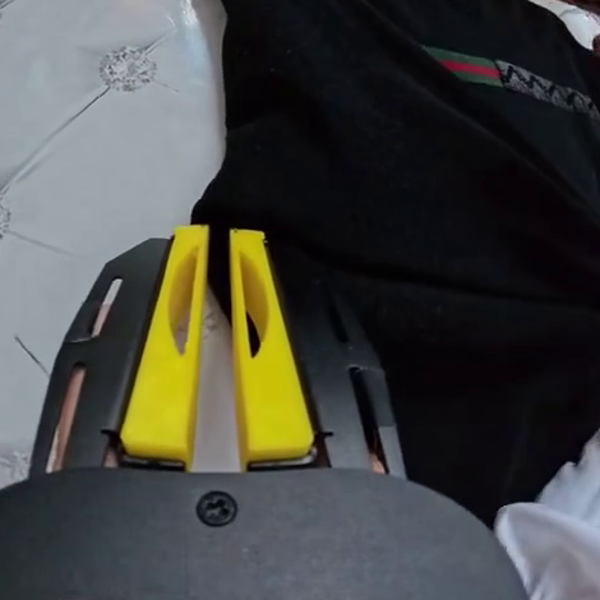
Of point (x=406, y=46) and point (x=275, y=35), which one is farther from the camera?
point (x=406, y=46)
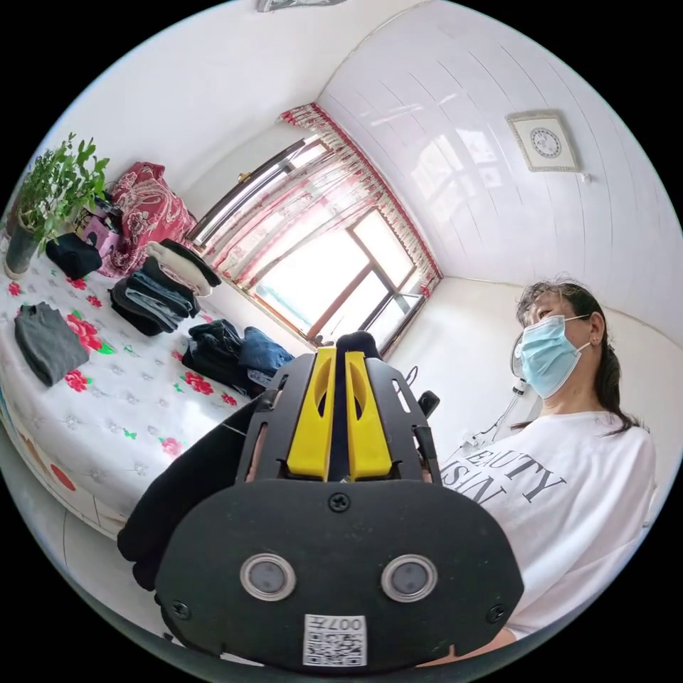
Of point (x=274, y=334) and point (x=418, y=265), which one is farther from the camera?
point (x=418, y=265)
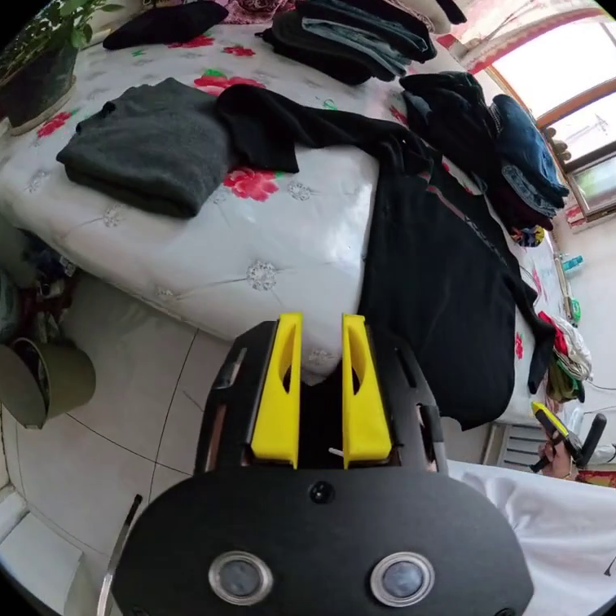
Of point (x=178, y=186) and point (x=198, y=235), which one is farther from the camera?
point (x=198, y=235)
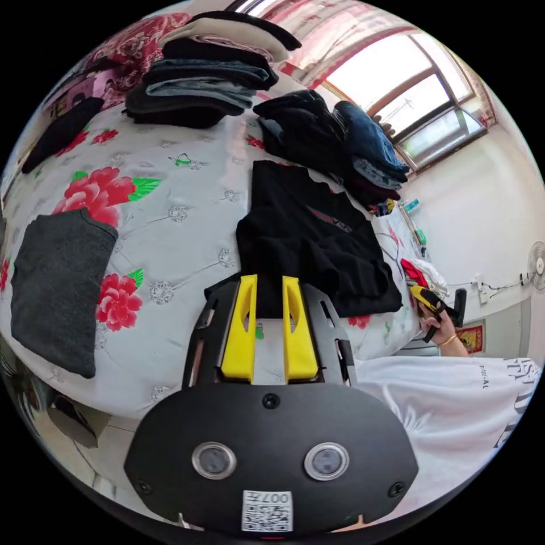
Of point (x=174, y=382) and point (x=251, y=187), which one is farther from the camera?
point (x=251, y=187)
